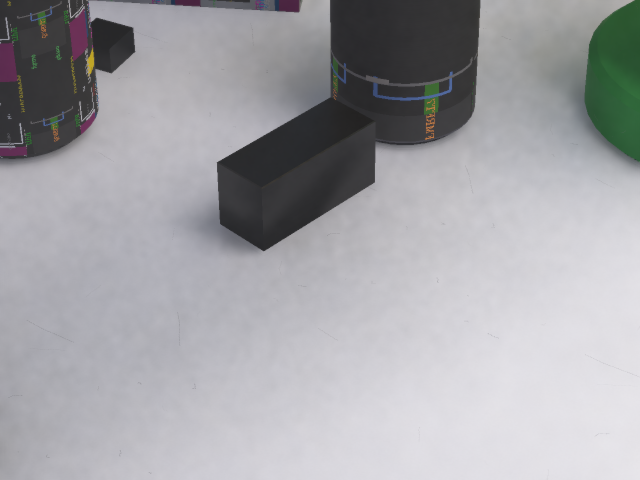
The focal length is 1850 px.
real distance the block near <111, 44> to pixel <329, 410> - 288 millimetres
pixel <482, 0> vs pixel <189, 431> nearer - pixel <189, 431>
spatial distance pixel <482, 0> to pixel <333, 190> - 210 millimetres
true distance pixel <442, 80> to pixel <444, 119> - 24 millimetres
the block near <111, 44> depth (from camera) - 972 millimetres
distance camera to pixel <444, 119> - 916 millimetres
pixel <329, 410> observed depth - 774 millimetres
